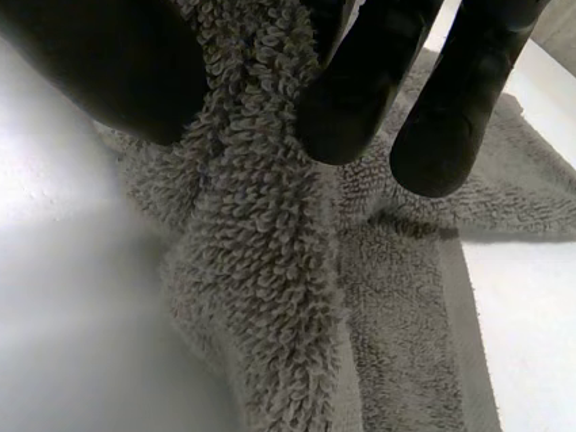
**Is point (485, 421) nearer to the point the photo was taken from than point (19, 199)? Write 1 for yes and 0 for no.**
0

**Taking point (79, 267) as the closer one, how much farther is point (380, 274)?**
4.9 cm

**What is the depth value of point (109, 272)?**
15.4 cm

